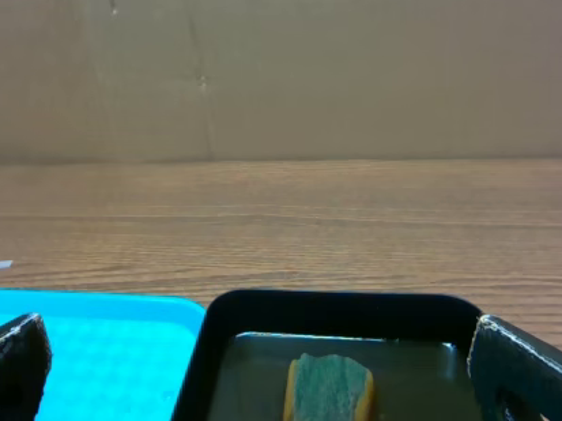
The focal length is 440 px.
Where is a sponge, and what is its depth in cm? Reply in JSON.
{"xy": [329, 387], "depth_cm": 25.9}
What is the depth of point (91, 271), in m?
0.438
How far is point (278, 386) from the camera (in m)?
0.295
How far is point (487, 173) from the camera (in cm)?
55.6
